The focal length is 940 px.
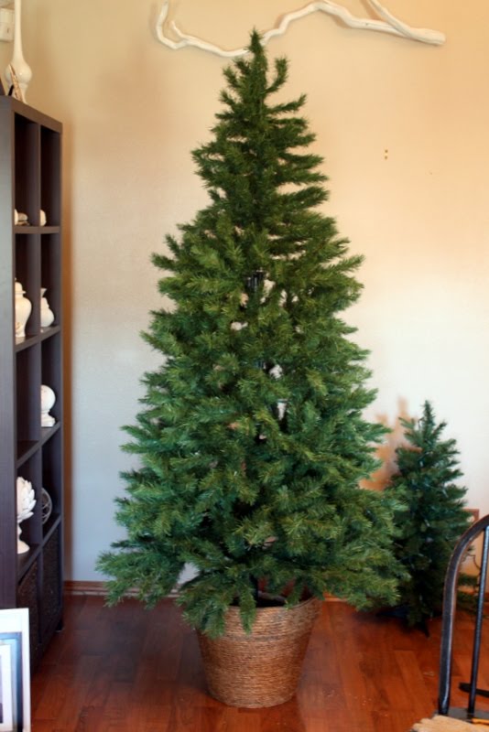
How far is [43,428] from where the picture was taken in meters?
3.13

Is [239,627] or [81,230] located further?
[81,230]

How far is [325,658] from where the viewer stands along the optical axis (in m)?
3.21

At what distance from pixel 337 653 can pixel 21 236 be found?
5.77 feet

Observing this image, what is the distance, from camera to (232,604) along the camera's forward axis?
2756 mm

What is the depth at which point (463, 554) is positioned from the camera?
78.6 inches

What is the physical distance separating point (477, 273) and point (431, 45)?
854 millimetres

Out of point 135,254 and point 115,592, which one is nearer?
point 115,592

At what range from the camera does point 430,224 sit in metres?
3.55

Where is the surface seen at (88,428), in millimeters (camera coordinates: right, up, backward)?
(-607, -244, -3666)

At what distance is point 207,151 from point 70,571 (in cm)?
186

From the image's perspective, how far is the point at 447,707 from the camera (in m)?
1.97

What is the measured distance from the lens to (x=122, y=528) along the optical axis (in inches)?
146

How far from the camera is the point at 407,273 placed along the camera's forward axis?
3574 millimetres

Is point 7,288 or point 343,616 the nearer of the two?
point 7,288

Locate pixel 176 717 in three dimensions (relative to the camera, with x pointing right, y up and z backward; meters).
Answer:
(-0.20, -1.05, -2.81)

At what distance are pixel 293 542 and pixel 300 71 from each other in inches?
70.7

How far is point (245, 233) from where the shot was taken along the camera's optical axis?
2652 millimetres

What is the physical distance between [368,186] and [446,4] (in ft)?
2.32

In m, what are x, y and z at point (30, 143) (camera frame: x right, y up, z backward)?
(-0.64, 0.67, -2.83)

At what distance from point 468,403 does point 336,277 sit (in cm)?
120
